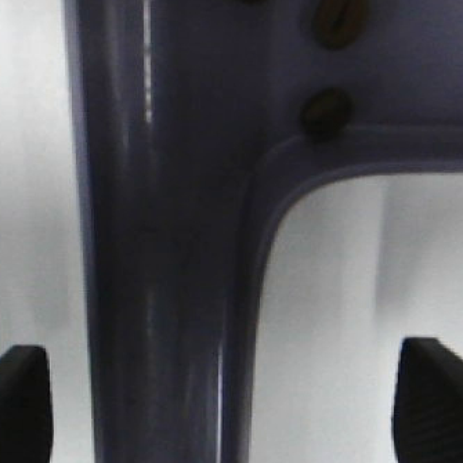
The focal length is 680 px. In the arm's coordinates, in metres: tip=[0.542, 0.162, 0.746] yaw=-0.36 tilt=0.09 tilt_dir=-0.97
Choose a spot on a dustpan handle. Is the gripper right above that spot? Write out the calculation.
Dustpan handle: at (161, 326)
Going straight down, the gripper lands at: (210, 323)
Error right in the image ≈ -0.010 m
Error up in the image ≈ -0.001 m
Image right, in the arm's axes = (cos(yaw), sin(yaw)) = (cos(-0.36), sin(-0.36)) = (0.936, -0.352)
Image up, in the arm's axes = (-sin(yaw), cos(yaw)) = (0.352, 0.936)
Move = error right × image right + error up × image up = -0.010 × (0.936, -0.352) + (-0.001) × (0.352, 0.936) = (-0.010, 0.003) m
New position = tip + move = (0.542, 0.162) + (-0.010, 0.003) = (0.532, 0.165) m
Distance to move = √((-0.010)² + 0.003²) = 0.010 m
Lined up (within 0.02 m)? 0.010 < 0.02, so yes
